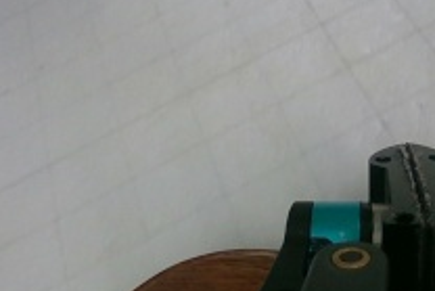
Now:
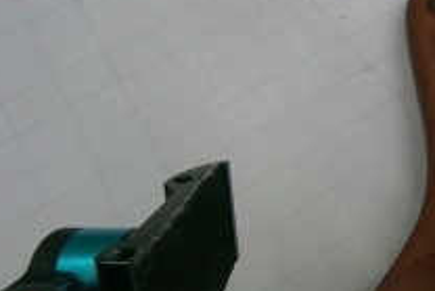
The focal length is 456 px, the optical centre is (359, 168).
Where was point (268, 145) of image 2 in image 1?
out of view
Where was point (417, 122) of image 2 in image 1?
out of view
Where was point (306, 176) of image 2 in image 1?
out of view
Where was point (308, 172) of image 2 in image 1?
out of view
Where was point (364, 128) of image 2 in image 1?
out of view
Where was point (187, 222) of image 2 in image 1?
on the gripper
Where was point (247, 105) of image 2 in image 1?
out of view
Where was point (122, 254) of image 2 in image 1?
on the gripper
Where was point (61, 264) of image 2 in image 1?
on the gripper
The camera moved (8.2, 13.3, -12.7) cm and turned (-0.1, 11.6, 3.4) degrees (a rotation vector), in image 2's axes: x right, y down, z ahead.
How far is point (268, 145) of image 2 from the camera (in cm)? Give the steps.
In image 1: out of view, so can't triangulate
Depth by eye ≈ 18.6 cm
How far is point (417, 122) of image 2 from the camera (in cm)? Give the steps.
In image 1: out of view, so can't triangulate
Depth by eye ≈ 18.9 cm
